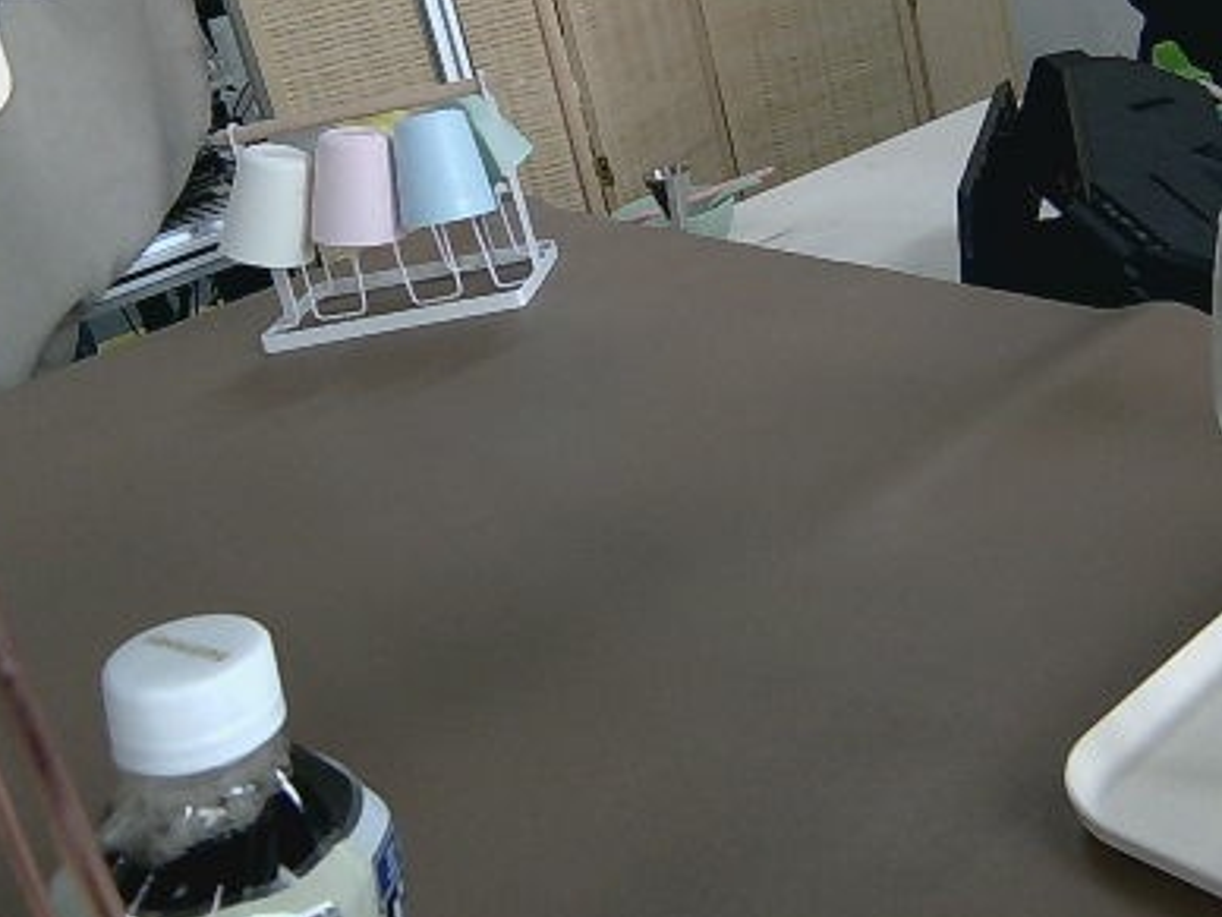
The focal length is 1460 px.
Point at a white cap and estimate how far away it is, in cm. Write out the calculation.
Position in the image: (190, 691)
Opposite edges: (177, 623), (206, 771)
Apparent size = √((206 − 177)² + (771 − 623)²) = 151 px
Real size ≈ 2.8 cm
Distance = focal length × real size ÷ apparent size = 1460 × 2.8 ÷ 151 = 27.1 cm
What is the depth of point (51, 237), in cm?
177.2
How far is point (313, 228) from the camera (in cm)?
114.2
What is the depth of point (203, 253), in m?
1.92
